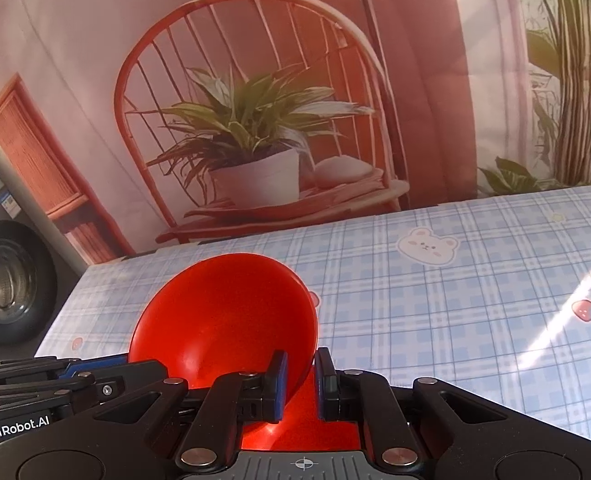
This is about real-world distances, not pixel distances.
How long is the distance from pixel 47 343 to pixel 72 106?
1.317 ft

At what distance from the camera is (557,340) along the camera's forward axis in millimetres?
207

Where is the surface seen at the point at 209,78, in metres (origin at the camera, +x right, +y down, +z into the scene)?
(-0.116, -0.223, 0.420)

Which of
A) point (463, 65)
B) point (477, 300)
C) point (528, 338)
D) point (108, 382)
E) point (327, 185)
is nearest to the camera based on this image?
point (108, 382)

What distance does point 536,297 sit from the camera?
244mm

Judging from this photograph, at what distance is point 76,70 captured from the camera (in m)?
0.410

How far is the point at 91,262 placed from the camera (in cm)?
70.0

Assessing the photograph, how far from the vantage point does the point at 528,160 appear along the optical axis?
1.403 feet

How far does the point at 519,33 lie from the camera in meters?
0.309

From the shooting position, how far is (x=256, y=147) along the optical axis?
48.5 cm

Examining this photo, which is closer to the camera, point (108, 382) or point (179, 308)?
point (108, 382)

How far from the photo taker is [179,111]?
45.7 cm

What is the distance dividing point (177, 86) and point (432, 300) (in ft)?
1.386

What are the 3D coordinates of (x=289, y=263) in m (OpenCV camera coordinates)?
(-0.007, 0.028, 0.393)

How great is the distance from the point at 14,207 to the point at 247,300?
56.70 inches

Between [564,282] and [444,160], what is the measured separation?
0.907 feet

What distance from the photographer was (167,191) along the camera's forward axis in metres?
0.560

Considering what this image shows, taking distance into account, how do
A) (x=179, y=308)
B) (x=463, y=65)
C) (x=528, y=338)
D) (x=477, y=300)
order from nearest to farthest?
(x=179, y=308), (x=528, y=338), (x=477, y=300), (x=463, y=65)

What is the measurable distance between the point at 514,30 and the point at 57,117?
0.708m

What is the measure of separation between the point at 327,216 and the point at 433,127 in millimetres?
218

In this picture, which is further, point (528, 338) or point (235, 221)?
point (235, 221)

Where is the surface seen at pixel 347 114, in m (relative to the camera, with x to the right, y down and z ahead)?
(0.070, -0.172, 0.441)

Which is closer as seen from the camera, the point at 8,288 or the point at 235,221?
the point at 235,221
